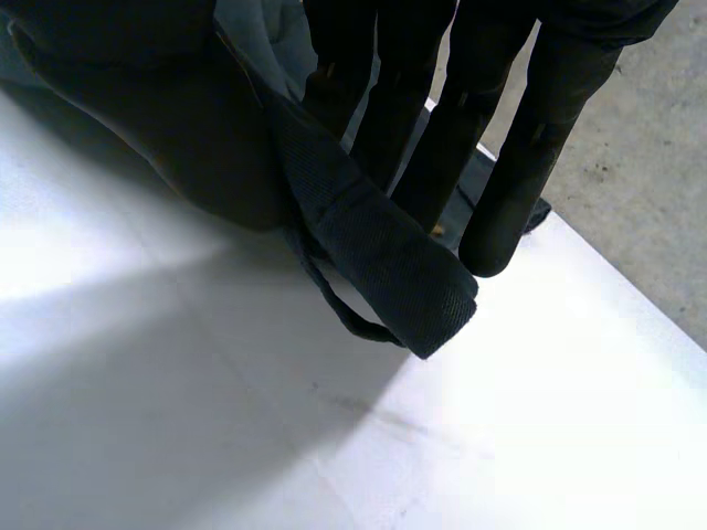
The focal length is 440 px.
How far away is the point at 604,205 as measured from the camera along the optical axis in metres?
0.554

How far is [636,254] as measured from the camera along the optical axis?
550 mm

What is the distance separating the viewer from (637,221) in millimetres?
539

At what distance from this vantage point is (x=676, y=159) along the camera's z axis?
0.500 m

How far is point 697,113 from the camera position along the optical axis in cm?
47.7

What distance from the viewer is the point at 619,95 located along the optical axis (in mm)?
512

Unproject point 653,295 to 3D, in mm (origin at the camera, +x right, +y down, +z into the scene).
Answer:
(390, 44, 553)

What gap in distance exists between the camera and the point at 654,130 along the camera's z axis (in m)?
0.503

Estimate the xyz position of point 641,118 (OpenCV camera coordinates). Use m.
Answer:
(0.343, -0.168, 0.507)

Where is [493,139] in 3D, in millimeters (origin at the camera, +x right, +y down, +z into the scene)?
(203, -172, 613)

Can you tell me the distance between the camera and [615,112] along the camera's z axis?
1.702 ft

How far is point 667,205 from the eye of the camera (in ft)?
1.698
